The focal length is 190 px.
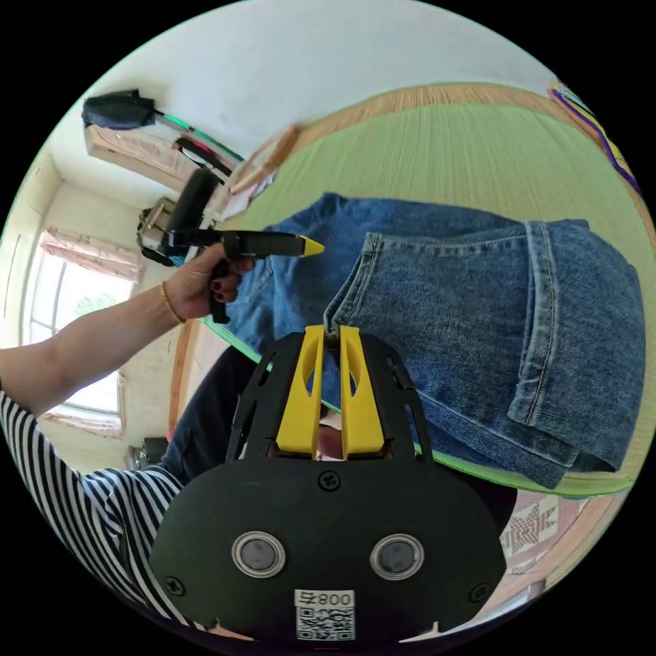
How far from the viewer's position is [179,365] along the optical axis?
3.391 meters

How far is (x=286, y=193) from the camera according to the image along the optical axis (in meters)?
0.738

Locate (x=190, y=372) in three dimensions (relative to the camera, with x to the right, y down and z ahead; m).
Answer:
(-2.696, 0.716, 3.071)

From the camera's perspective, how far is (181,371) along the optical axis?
11.241 feet

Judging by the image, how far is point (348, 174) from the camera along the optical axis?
0.535m

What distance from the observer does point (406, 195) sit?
15.66 inches

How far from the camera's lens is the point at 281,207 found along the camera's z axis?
28.61 inches

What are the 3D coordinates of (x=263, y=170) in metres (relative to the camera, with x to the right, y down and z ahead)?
(-0.411, -1.005, 0.877)

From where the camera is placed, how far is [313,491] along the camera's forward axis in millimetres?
43

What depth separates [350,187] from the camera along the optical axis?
51.5 cm

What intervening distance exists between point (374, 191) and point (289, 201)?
1.381 ft

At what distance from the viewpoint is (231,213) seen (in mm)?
1106

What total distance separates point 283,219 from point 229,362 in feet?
1.946

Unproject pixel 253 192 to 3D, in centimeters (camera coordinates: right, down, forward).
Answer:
(-48.7, -90.4, 96.6)
